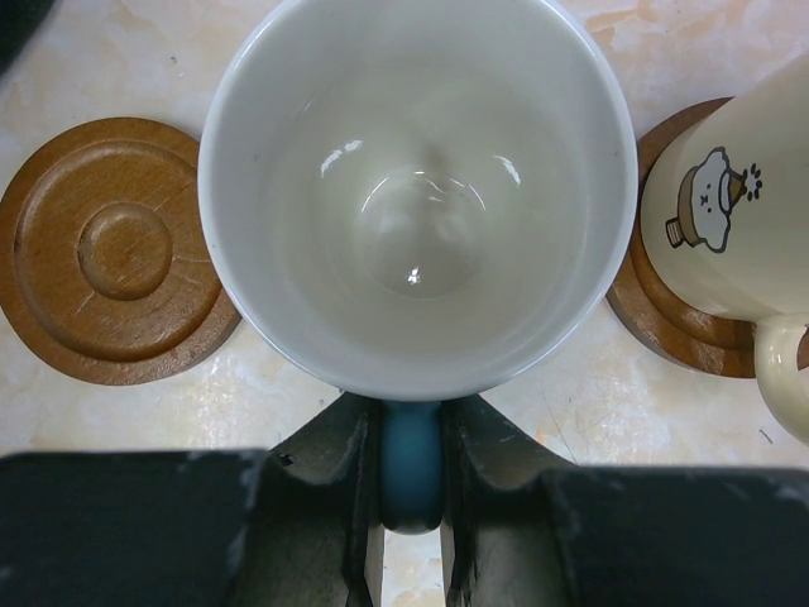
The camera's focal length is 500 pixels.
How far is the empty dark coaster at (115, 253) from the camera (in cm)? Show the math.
Real span ≈ 10.8 cm
Edges: (76, 128), (136, 383)
Span in pixels = √((136 − 76)² + (383 − 128)²) = 262 px
Distance = focal length × real span ÷ span in pixels = 500 × 10.8 ÷ 262 = 20.6 cm
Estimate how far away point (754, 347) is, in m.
0.187
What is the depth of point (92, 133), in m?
0.202
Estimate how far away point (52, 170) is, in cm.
20.2
